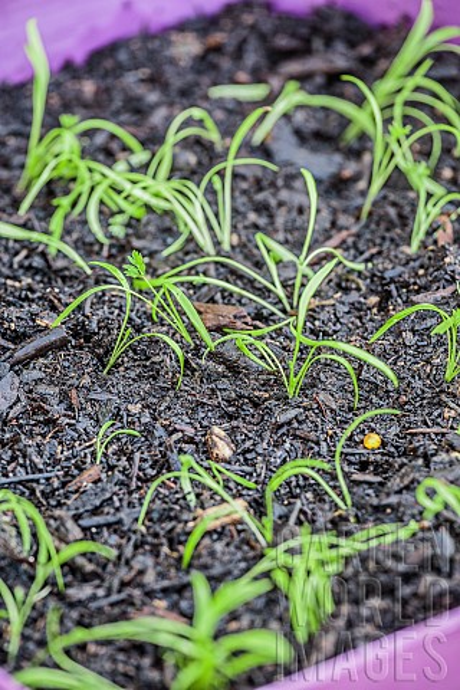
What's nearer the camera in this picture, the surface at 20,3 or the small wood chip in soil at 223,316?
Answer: the small wood chip in soil at 223,316
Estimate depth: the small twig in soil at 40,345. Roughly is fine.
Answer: 389 millimetres
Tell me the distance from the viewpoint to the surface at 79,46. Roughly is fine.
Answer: 487 millimetres
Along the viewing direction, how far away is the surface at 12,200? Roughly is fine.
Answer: 443 millimetres
